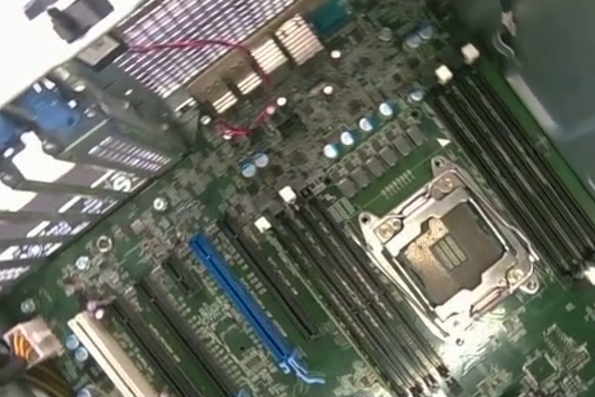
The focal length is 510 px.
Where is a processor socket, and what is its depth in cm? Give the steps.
Location: (445, 246)
Opposite edges: (409, 197), (494, 305)
Size in pixels = sqrt((494 - 409)^2 + (305 - 197)^2) = 137 px
Physical size ≈ 8.4 cm
Depth = focal length * physical size / size in pixels = 510 * 8.4 / 137 = 31.3 cm
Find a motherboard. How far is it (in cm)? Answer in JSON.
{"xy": [370, 228], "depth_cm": 31.3}
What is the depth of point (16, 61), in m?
0.158
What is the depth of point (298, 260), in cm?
31.3
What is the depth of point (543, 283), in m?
0.318
